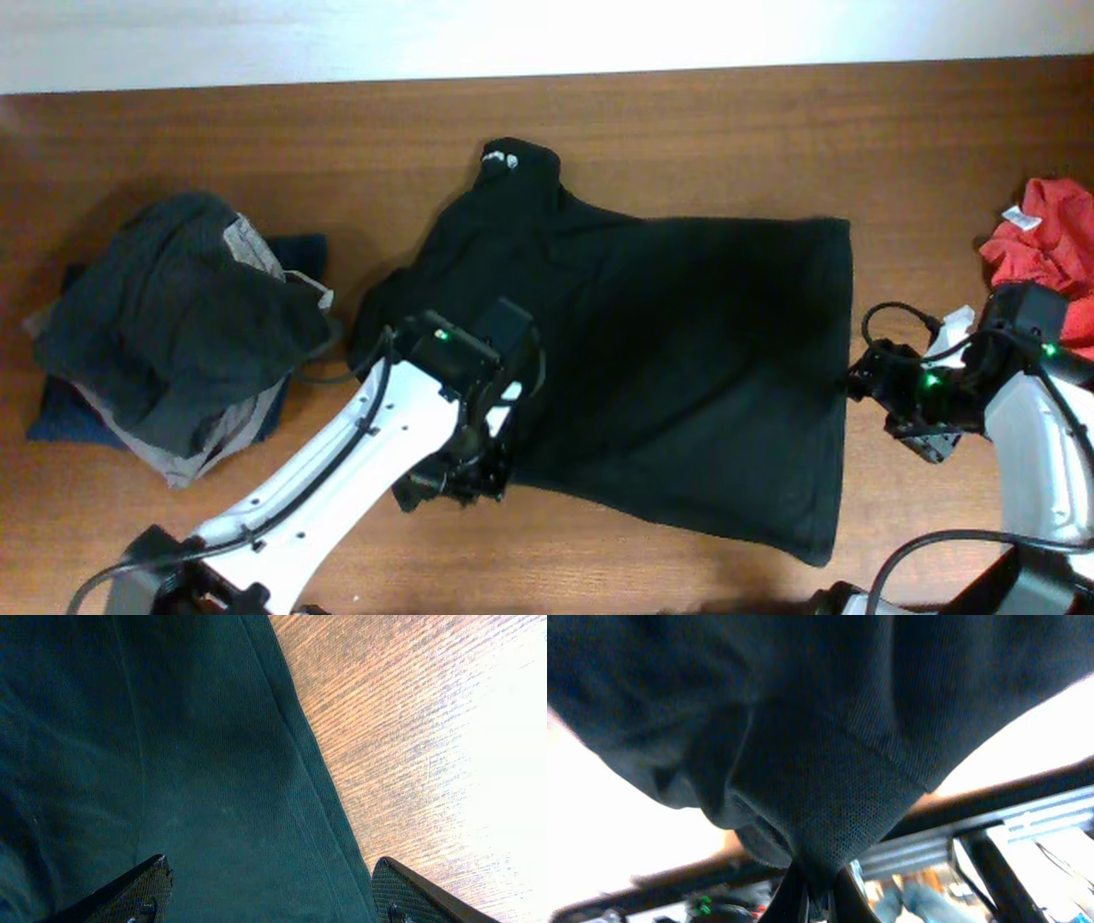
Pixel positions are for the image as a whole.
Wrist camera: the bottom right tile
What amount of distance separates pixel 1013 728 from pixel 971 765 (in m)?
0.038

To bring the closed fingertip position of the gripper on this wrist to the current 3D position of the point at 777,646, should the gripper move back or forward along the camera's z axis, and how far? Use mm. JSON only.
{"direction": "forward", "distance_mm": 39}

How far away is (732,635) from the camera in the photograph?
0.132 meters

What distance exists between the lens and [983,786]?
0.230 m

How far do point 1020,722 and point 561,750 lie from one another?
0.304 m

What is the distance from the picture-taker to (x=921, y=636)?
0.133 metres

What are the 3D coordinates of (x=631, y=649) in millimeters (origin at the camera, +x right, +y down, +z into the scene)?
(-95, -60, 137)

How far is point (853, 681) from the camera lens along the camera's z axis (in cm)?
13.0

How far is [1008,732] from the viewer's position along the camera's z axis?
0.644 ft

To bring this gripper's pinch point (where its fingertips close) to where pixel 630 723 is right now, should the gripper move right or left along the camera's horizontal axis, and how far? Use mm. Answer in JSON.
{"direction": "left", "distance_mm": 109}

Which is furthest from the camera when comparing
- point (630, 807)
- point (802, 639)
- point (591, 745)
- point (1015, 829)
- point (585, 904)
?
point (585, 904)

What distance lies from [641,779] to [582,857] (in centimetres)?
13.4

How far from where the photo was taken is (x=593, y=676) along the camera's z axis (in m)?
0.144

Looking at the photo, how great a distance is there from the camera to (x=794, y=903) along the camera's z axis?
0.062 metres

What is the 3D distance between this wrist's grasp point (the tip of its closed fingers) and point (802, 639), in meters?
0.102

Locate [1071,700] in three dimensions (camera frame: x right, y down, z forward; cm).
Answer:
(16.7, -4.6, 18.3)

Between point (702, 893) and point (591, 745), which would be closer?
point (591, 745)

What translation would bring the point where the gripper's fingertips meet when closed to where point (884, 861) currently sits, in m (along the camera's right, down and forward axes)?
(0.058, 0.050, 0.158)

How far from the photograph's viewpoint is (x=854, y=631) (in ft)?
0.416

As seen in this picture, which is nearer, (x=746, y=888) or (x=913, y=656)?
(x=913, y=656)

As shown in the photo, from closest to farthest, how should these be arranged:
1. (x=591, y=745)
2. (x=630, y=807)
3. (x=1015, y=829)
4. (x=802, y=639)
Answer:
(x=802, y=639)
(x=591, y=745)
(x=630, y=807)
(x=1015, y=829)

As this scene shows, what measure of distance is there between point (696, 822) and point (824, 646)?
0.573 ft

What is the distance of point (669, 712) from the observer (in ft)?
0.513

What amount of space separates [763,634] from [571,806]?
0.197m

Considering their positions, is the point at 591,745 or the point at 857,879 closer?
the point at 591,745

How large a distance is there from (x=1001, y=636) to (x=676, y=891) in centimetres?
32.0

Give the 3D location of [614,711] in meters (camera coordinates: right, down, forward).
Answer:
(-0.116, -0.032, 0.155)
